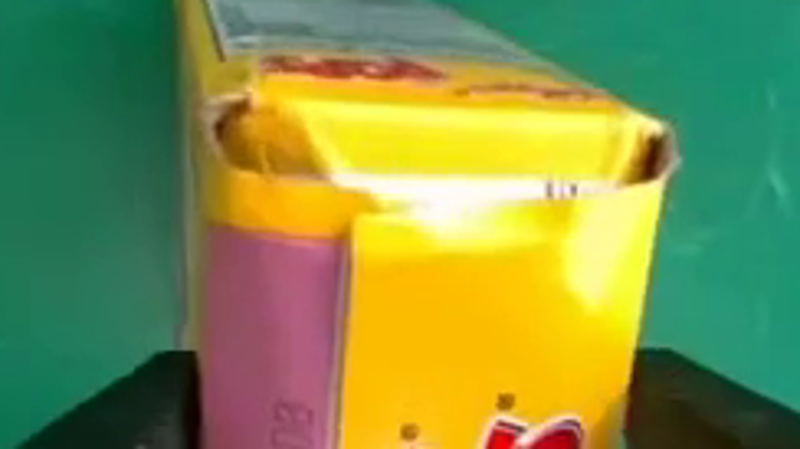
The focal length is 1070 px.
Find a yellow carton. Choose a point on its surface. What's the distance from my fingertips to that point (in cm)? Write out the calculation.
Where the fingertips would meet: pixel (442, 409), depth ≈ 10.9 cm
Yellow carton: pixel (427, 185), depth ≈ 8.7 cm
Forward = object depth - fingertip depth = 8.7 - 10.9 = -2.2 cm
Right of the fingertips ≈ -0.3 cm
Down from the fingertips ≈ -2.2 cm
Straight-line distance = √(forward² + right² + down²) = √((-2.2)² + (-0.3)² + (-2.2)²) = 3.1 cm
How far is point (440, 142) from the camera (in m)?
0.09
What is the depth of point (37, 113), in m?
0.20
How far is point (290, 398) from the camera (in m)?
0.09
